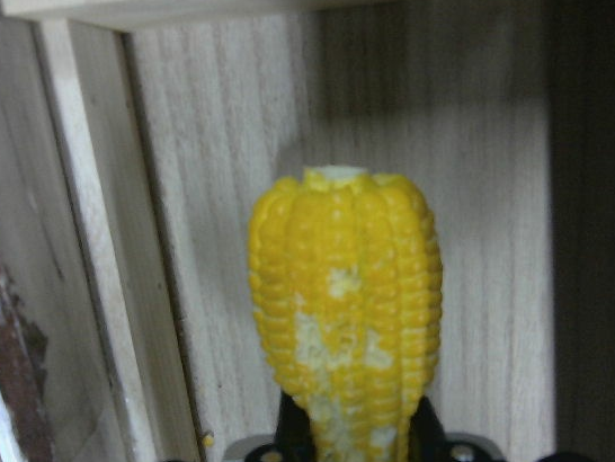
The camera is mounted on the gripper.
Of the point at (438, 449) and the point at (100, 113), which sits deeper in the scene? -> The point at (100, 113).
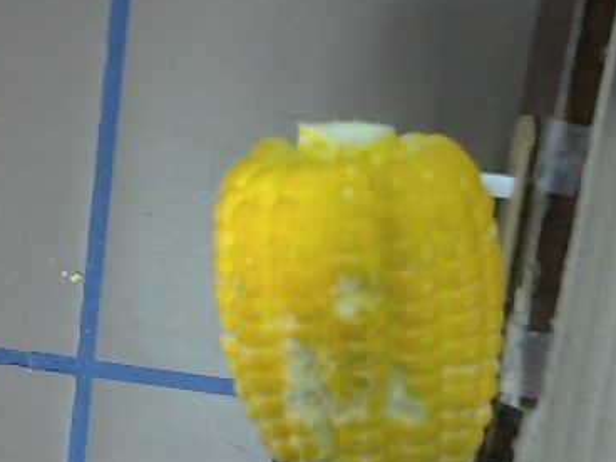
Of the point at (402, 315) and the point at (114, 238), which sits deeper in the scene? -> The point at (114, 238).
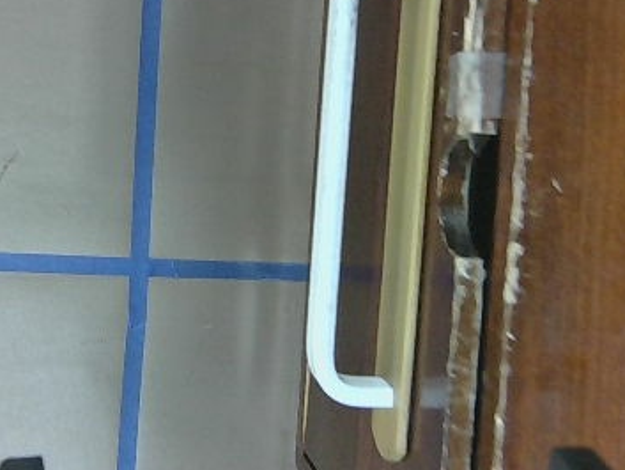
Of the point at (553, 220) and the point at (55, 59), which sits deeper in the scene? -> The point at (55, 59).
